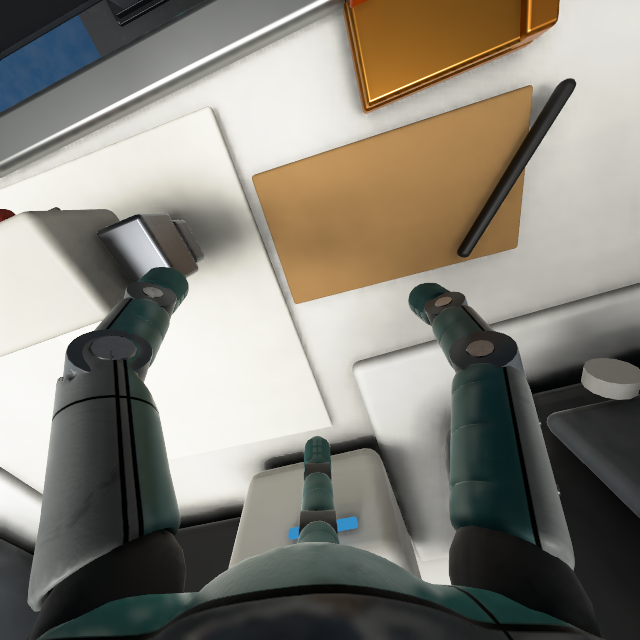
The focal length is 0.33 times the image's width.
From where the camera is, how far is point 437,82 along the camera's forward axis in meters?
0.172

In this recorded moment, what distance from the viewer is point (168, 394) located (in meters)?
0.301

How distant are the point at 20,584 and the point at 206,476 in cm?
40.9

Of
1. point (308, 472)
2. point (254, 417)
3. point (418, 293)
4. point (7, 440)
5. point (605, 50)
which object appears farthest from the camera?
point (7, 440)

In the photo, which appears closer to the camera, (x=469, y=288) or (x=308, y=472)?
(x=308, y=472)

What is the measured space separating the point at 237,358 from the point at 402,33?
30.0 cm

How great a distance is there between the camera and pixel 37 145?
0.186 meters

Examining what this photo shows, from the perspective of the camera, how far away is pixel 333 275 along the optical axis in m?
0.232

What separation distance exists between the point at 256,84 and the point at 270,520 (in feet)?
1.426

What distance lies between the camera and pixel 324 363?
291 millimetres

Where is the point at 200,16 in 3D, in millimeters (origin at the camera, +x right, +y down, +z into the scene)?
(-79, -200, 156)

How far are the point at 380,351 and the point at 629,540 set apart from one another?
21.0 centimetres

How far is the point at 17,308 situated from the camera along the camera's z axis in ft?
0.400

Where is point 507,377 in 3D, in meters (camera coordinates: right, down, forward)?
(0.048, 0.015, 0.061)

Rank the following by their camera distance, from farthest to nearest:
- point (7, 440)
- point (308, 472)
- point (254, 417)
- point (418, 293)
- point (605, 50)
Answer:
point (7, 440) → point (254, 417) → point (605, 50) → point (308, 472) → point (418, 293)

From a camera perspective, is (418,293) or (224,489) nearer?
(418,293)

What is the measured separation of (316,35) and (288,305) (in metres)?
0.207

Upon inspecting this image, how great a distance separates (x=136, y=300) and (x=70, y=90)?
217mm

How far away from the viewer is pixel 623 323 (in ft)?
0.825

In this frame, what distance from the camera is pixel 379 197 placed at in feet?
0.662

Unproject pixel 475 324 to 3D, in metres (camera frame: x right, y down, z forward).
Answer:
(0.053, 0.002, 0.081)

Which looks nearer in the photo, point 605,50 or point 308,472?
point 308,472

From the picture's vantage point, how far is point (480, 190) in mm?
200
